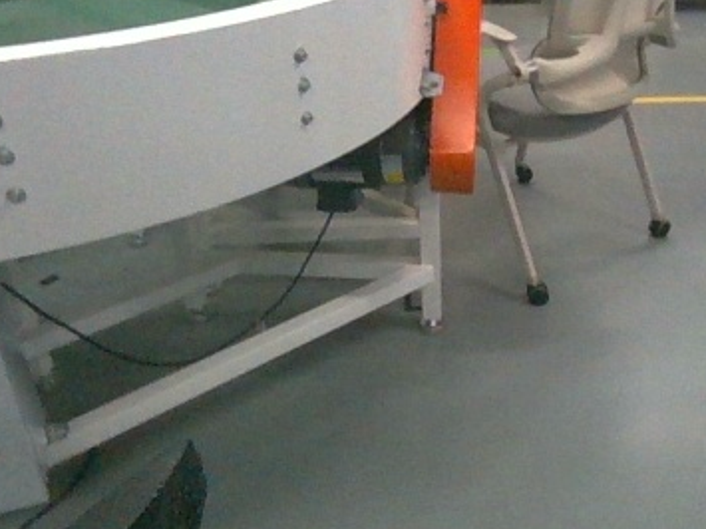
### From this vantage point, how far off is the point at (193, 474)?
4.0 inches

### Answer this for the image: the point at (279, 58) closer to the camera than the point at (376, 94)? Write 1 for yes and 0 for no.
1

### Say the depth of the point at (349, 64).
46.9 inches

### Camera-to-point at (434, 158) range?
57.5 inches

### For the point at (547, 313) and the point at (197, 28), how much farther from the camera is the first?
34.5 inches

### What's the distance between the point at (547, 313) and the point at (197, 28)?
45.7 inches

